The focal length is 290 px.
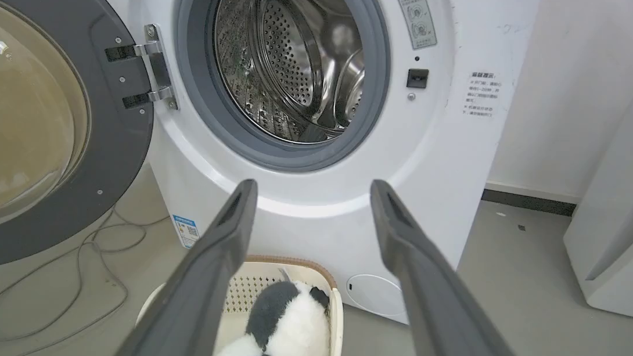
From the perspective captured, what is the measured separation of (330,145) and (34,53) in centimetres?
40.1

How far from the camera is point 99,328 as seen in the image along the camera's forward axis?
0.58 meters

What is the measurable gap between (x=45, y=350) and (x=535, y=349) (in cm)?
95.2

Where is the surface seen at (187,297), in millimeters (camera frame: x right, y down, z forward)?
(-30, 28, 66)

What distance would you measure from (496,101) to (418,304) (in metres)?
0.30

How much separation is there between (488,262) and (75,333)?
3.082 feet

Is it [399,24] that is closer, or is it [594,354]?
[399,24]

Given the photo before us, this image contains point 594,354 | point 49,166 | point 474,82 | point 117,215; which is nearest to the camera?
point 474,82

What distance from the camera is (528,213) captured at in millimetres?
836

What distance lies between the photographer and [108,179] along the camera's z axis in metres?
0.46

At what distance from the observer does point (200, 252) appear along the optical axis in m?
0.08

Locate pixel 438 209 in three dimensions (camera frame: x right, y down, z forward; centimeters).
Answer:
(16.4, 4.3, 38.9)

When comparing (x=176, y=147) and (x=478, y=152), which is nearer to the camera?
(x=478, y=152)

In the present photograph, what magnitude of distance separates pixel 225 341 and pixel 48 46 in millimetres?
554

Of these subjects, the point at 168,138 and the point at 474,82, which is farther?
the point at 168,138

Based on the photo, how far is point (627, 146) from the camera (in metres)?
0.52

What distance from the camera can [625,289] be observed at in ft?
1.71

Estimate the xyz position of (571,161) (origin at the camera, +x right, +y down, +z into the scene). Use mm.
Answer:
(665, -42, 740)

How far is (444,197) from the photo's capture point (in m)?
0.38

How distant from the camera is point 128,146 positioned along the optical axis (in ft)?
1.51

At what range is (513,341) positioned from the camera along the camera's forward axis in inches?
21.22

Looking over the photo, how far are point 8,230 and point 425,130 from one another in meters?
0.60

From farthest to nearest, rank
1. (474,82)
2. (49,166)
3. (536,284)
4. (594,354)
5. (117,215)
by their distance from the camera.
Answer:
(117,215) > (536,284) > (594,354) > (49,166) > (474,82)
